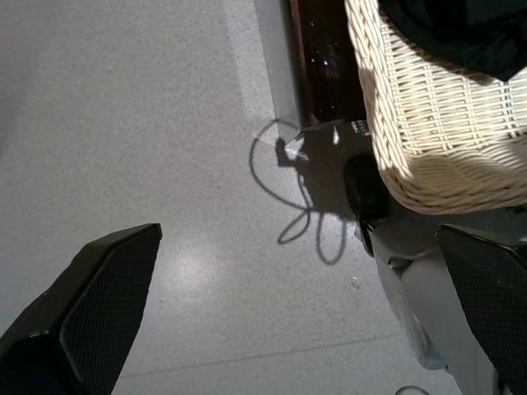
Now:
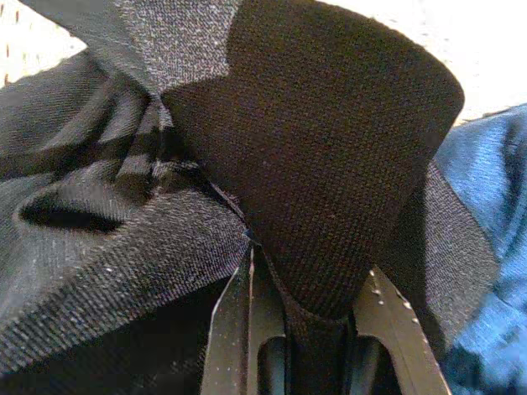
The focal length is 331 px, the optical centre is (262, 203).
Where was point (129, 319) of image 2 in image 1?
out of view
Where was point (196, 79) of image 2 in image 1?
out of view
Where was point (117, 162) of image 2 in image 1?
out of view
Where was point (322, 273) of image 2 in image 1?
out of view
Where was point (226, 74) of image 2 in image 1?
out of view
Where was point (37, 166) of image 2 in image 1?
out of view
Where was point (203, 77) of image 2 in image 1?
out of view
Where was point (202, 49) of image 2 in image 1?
out of view
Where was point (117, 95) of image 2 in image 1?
out of view
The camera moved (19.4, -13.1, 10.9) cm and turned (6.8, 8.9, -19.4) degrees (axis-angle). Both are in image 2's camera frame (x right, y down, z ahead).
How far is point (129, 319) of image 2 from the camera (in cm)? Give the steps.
In image 1: out of view, so can't triangulate
Depth by eye ≈ 8.0 cm
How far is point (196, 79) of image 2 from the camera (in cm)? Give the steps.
In image 1: out of view, so can't triangulate
Depth by eye ≈ 8.2 cm
